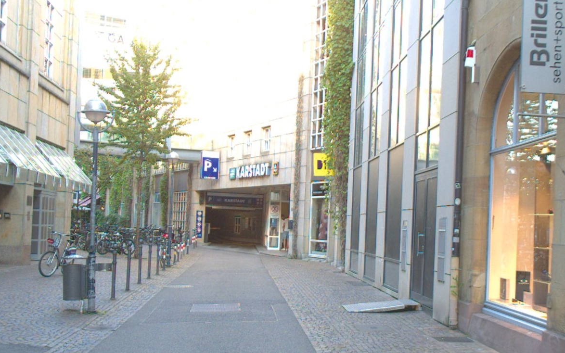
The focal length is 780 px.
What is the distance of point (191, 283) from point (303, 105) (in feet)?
54.0

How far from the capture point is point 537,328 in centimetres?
899

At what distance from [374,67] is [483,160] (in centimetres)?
1020

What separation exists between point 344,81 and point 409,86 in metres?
9.61

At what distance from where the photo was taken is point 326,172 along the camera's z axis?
28783 mm

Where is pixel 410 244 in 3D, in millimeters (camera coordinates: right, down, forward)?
(2455, 1237, 14820)

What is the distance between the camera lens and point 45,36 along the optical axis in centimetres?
2625

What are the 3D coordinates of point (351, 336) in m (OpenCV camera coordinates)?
(0.95, 2.10, 10.57)

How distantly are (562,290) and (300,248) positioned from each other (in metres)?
26.5

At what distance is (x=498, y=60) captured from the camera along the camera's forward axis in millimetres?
10504

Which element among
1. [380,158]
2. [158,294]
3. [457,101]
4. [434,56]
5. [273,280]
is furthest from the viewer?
[273,280]

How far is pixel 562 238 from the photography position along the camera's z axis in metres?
8.02

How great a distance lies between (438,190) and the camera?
12697mm

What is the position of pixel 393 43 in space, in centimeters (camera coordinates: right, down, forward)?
(256, -291, 1798)

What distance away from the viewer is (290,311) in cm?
1340

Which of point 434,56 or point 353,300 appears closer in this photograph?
point 434,56

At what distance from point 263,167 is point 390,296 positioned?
73.8ft

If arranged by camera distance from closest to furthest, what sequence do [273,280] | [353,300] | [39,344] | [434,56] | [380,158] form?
[39,344], [434,56], [353,300], [380,158], [273,280]

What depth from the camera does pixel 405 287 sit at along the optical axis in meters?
15.2

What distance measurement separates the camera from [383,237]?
18.0 meters

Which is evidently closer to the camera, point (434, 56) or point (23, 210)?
point (434, 56)

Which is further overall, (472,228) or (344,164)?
(344,164)

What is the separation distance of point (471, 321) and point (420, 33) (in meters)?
6.09
